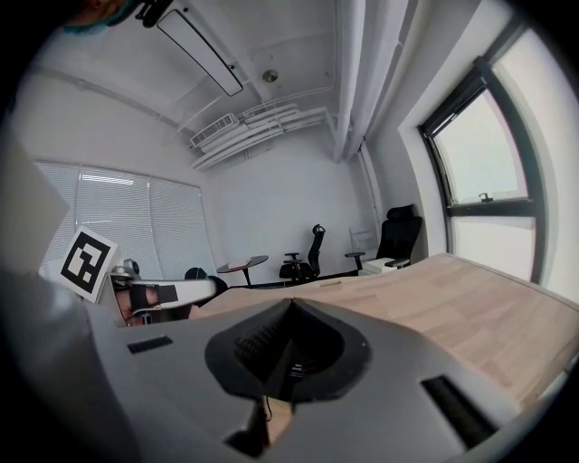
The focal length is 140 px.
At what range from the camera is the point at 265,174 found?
8.360 feet

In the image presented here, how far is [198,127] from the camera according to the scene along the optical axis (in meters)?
2.058

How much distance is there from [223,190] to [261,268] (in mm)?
1863

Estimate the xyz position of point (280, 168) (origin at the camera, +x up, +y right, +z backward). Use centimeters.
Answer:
(121.4, -19.7, -248.6)

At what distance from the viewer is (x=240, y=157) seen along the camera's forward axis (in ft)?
8.658

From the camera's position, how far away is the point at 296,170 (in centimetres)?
243.0

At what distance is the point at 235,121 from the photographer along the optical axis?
1844mm

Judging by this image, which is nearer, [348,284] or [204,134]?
[348,284]

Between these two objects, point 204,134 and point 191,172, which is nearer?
point 204,134

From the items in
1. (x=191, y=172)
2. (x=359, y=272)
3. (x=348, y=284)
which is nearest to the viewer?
(x=348, y=284)

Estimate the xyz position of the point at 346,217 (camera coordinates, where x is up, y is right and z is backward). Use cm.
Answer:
(25.2, 95.9, -229.5)

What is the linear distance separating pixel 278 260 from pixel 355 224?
61.79 inches

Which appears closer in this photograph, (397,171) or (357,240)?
(397,171)

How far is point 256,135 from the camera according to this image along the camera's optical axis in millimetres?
2149

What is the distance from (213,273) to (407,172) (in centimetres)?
363.4

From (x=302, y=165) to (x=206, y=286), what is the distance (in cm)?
262.3

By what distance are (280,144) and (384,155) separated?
1886mm

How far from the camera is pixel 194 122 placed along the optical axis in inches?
74.16

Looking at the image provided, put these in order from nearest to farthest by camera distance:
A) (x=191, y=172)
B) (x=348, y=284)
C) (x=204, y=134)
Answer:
(x=348, y=284) → (x=204, y=134) → (x=191, y=172)

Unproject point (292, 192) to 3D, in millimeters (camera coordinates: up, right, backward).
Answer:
(732, 27, -2465)

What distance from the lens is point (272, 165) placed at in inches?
98.95

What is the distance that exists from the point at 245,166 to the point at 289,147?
98.7 cm

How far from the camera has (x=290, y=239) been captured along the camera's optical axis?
98.74 inches
